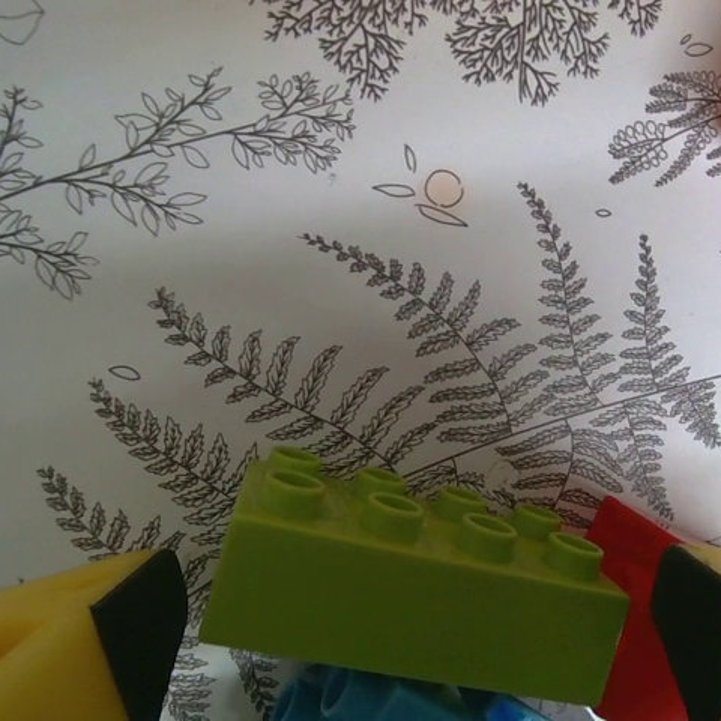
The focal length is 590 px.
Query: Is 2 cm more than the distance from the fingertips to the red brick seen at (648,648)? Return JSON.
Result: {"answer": false}
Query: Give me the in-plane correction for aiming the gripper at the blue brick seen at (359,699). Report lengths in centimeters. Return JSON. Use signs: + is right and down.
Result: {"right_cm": -0.9, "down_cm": 1.7}
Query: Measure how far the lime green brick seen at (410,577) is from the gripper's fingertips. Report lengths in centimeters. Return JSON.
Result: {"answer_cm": 0.8}
